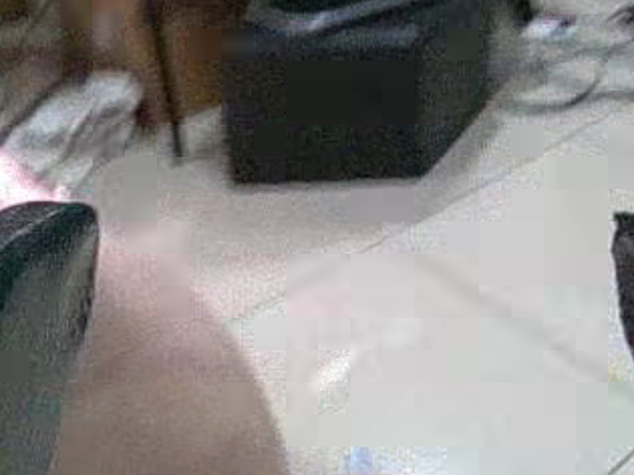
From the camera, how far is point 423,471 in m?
0.982

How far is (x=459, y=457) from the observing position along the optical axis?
3.256 feet

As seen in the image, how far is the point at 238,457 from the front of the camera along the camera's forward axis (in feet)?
1.895

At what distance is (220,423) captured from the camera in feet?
1.948

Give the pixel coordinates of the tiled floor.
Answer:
(508, 256)
